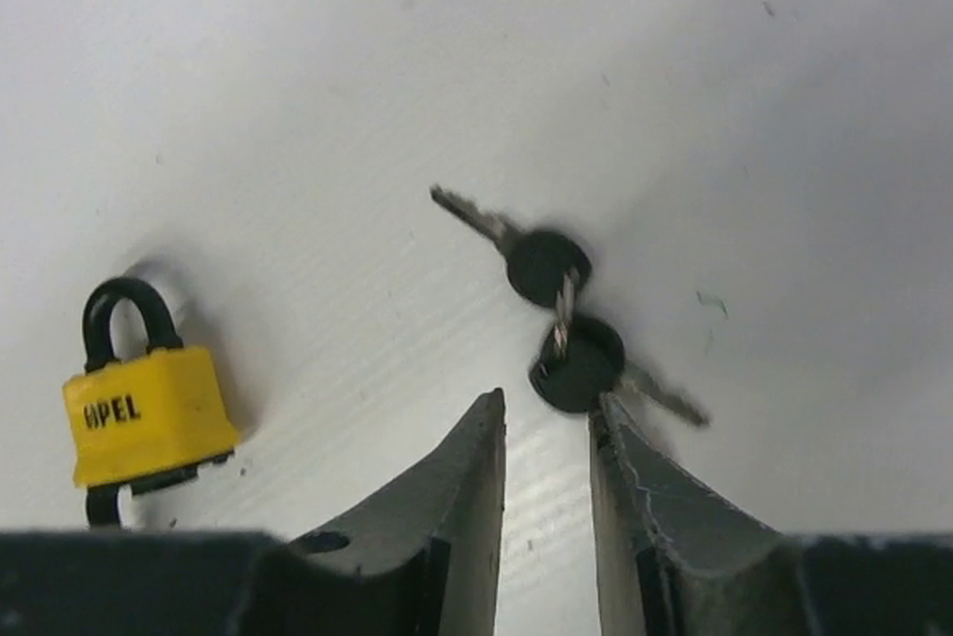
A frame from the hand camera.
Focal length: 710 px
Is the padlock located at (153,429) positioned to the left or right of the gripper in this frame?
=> Left.
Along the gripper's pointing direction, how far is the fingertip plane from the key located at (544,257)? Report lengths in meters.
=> About 0.065 meters.
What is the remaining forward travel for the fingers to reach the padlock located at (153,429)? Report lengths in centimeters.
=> About 2.6 centimeters.
